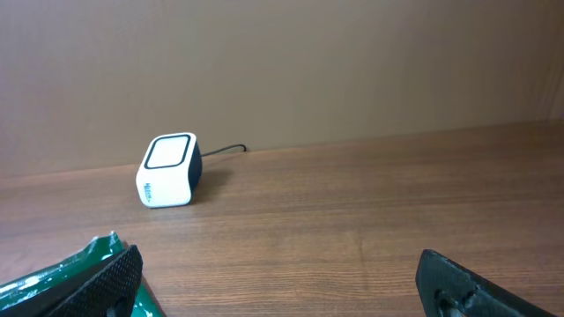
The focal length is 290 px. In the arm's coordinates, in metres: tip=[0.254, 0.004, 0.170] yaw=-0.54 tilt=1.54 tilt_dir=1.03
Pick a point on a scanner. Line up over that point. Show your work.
Scanner: pixel (168, 170)
Going straight down, the gripper lands: below the image
Gap right in the image: about -0.198 m
Gap up in the image: about 0.335 m
Image right, in the arm's axes = (cos(yaw), sin(yaw)) = (cos(-0.54), sin(-0.54)) = (0.858, -0.514)
Image up, in the arm's axes = (-sin(yaw), cos(yaw)) = (0.514, 0.858)
Move = gap right * image right + gap up * image up = -0.198 * (0.858, -0.514) + 0.335 * (0.514, 0.858) = (0.002, 0.389) m
Target = tip + move = (0.254, 0.004) + (0.002, 0.389) = (0.256, 0.393) m
Distance to move = sqrt(0.002^2 + 0.389^2) = 0.389 m
Already lined up (within 0.02 m)? 0.389 >= 0.02, so no
